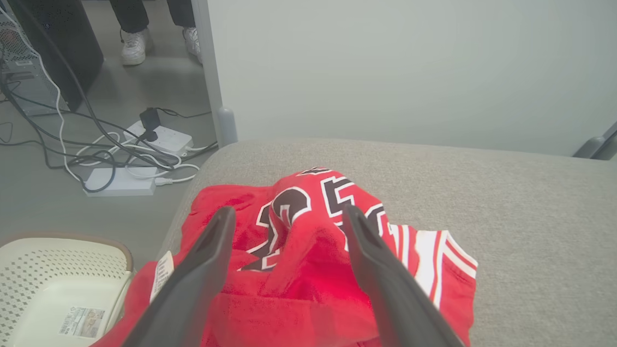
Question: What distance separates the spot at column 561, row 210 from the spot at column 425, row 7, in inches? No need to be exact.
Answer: I'd say 15 inches.

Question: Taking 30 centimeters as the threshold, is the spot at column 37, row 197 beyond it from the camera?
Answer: yep

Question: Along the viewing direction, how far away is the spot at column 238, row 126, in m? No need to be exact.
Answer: Roughly 0.66 meters from the viewpoint.

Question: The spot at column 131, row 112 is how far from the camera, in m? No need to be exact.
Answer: It's roughly 1.04 meters from the lens.

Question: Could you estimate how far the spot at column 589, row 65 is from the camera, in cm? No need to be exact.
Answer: I'd estimate 56 centimeters.

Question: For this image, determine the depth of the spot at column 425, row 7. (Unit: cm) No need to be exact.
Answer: 48 centimeters from the camera.

